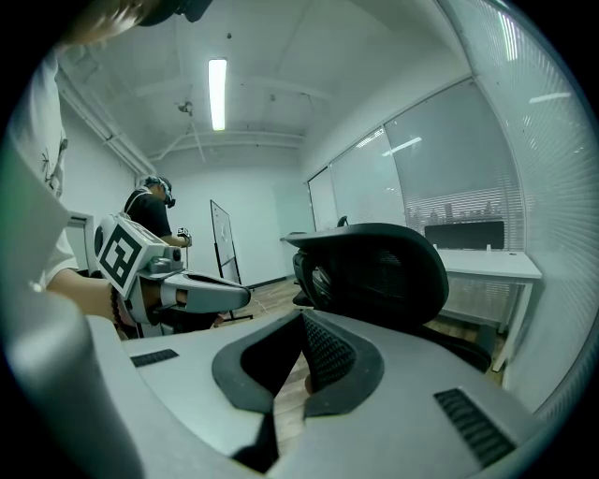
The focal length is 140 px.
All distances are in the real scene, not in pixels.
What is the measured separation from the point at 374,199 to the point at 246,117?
297.0cm

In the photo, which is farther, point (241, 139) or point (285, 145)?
point (285, 145)

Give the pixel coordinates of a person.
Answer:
(151, 210)

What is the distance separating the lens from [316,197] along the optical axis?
10.436 ft

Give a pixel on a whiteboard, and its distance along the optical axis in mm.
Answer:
(225,244), 2112 mm

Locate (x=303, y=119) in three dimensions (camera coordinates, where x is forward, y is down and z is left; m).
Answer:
(2.620, -2.695, -0.062)

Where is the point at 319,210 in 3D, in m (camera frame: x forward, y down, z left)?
(3.170, -0.662, -0.426)

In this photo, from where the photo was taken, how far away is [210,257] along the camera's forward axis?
8.910ft

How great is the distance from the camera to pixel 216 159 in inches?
109.51

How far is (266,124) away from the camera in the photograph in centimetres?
262.9

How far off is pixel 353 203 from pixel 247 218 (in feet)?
7.34

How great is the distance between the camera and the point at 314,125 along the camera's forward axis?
2.66 metres

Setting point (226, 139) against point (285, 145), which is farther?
point (285, 145)

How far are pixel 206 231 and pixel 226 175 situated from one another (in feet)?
4.47

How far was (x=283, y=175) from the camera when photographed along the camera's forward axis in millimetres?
3377

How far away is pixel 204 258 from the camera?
266.7 centimetres

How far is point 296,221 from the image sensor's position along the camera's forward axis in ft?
11.31

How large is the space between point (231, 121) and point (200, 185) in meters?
1.55

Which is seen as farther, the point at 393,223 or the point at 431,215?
the point at 393,223
